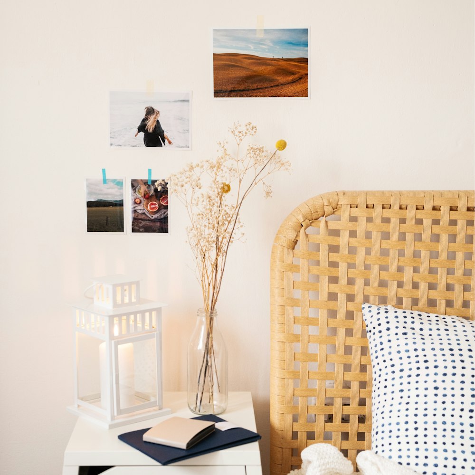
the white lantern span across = 0.5 feet
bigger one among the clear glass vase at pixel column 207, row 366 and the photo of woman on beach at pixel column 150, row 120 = The clear glass vase
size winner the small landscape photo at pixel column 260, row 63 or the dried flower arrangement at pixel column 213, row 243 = The dried flower arrangement
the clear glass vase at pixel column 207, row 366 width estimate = 0.2 feet
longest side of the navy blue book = 0.8 feet
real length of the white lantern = 0.9 feet
